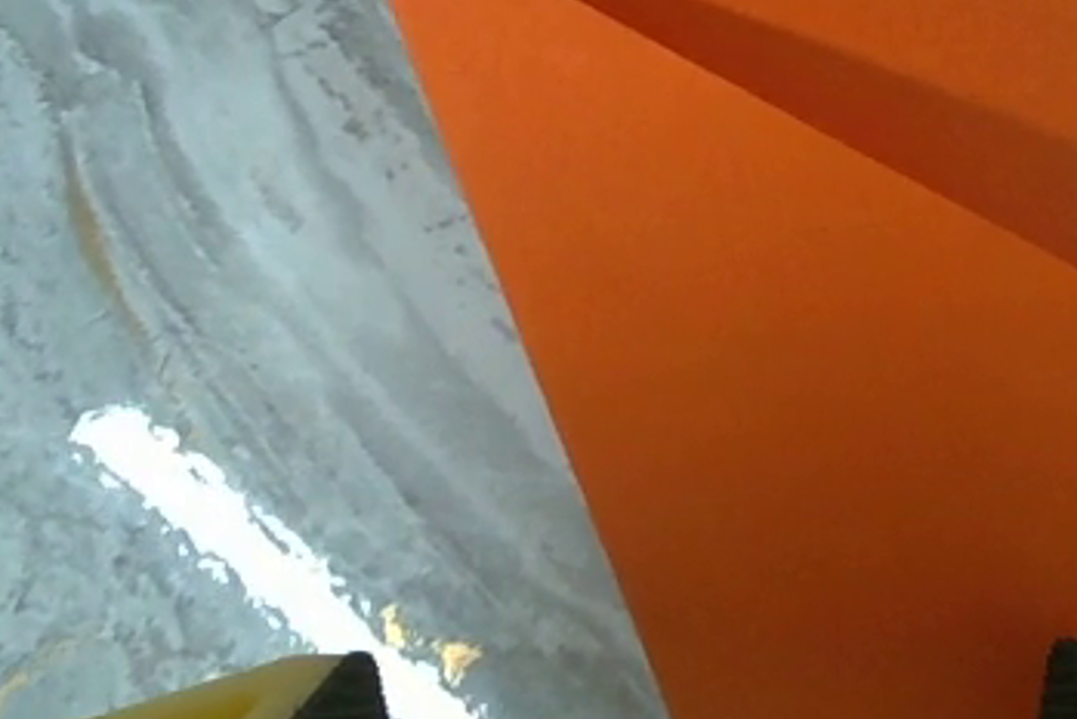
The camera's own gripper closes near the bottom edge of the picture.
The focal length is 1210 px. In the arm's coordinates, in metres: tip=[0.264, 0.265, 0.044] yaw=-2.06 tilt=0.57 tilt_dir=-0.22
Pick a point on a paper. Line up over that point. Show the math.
Paper: pixel (945, 124)
Where the gripper would land: (743, 657)
Gap right in the image ≈ 0.020 m
Gap up in the image ≈ 0.048 m
Image right, in the arm's axes = (cos(yaw), sin(yaw)) = (cos(-2.06), sin(-2.06)) = (-0.470, -0.883)
Image up, in the arm's axes = (-sin(yaw), cos(yaw)) = (0.883, -0.470)
Move = gap right × image right + gap up × image up = 0.020 × (-0.470, -0.883) + 0.048 × (0.883, -0.470) = (0.033, -0.040) m
Goal = tip + move = (0.264, 0.265) + (0.033, -0.040) = (0.297, 0.225) m
Length of the move = √(0.033² + (-0.040)²) = 0.052 m
Already lined up (within 0.02 m)? 0.052 ≥ 0.02, so no
